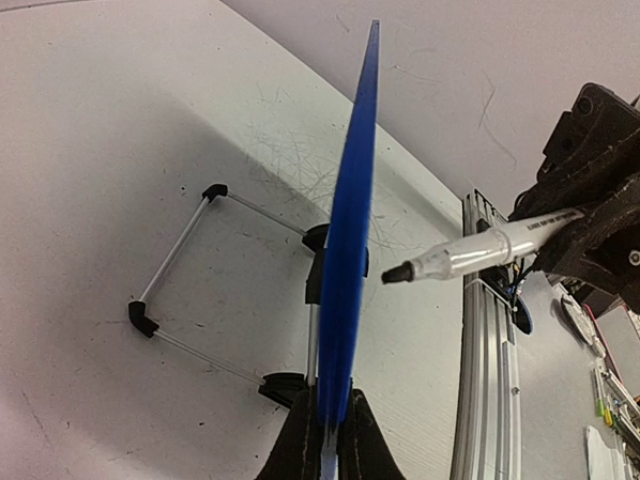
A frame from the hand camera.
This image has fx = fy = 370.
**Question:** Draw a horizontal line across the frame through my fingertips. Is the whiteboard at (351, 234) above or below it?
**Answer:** above

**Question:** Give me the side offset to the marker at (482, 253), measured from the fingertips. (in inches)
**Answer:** 1.4 in to the right

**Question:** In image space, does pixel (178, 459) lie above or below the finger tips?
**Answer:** below

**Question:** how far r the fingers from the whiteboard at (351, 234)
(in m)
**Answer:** 0.064 m

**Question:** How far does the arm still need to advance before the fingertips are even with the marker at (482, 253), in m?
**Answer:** 0.007 m

